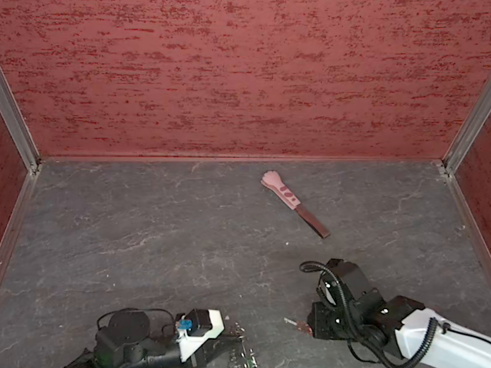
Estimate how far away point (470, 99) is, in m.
1.124
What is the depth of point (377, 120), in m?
1.170
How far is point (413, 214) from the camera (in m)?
1.129
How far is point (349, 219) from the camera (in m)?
1.118
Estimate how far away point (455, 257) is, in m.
1.046
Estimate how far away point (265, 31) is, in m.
0.968
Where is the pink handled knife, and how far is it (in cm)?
(271, 179), 115.3 cm
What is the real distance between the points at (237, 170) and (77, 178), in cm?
43.9
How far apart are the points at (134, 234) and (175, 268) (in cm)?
14.4
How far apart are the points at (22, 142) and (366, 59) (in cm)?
91.8
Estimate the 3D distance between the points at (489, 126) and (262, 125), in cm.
57.5
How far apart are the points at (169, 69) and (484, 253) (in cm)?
90.8
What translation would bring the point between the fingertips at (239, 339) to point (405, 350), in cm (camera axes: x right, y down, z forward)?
22.8, -1.9, -10.8
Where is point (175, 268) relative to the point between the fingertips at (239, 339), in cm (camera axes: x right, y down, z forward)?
-13.7, -7.3, 29.6
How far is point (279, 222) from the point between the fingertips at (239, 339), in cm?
43.6
